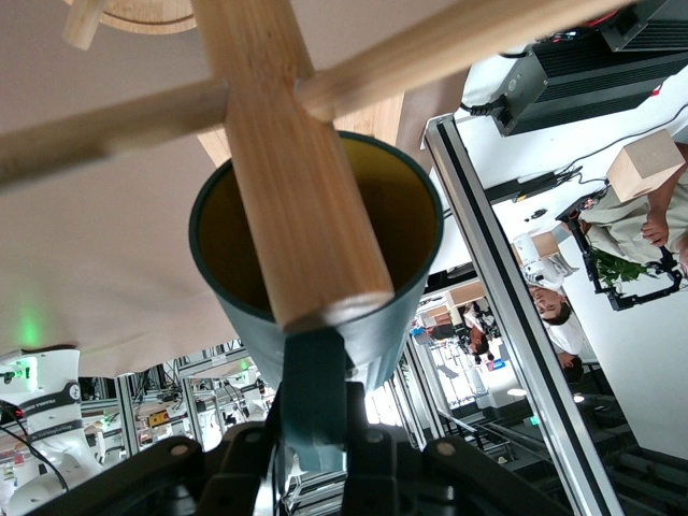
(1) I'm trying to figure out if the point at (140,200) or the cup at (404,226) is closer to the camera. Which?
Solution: cup at (404,226)
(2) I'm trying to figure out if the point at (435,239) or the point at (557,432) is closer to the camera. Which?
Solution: point at (435,239)
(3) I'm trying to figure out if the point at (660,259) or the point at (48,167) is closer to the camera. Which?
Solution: point at (48,167)
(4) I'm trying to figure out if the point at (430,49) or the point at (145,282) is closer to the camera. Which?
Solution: point at (430,49)
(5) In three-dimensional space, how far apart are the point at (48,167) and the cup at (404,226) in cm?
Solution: 11.0
